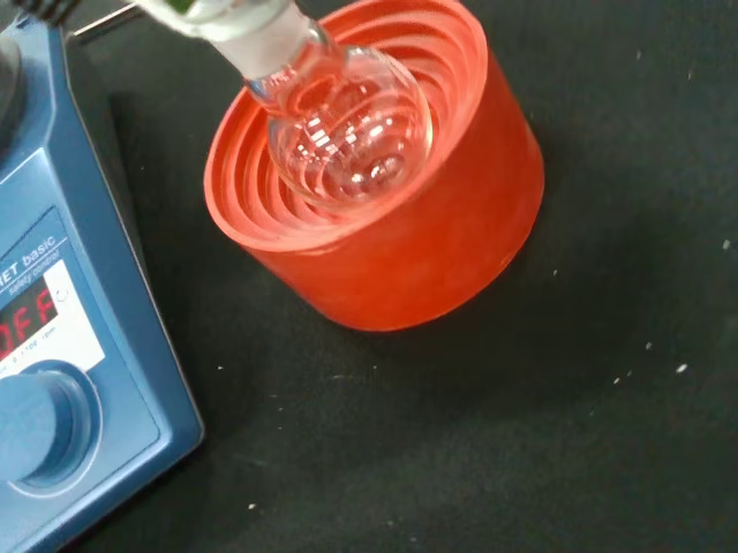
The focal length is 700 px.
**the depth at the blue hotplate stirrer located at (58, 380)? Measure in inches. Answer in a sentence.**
From where the picture was taken, the blue hotplate stirrer located at (58, 380) is about 8.4in away.

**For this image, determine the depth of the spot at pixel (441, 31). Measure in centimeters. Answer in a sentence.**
Seen from the camera, the spot at pixel (441, 31) lies at a depth of 20.3cm.

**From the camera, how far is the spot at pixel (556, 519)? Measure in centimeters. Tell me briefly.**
The spot at pixel (556, 519) is at a depth of 16.4cm.

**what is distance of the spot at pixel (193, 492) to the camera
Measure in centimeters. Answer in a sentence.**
The distance from the camera to the spot at pixel (193, 492) is 22.1cm.

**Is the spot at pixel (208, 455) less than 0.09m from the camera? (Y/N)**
N

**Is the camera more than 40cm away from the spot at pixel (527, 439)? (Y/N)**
N

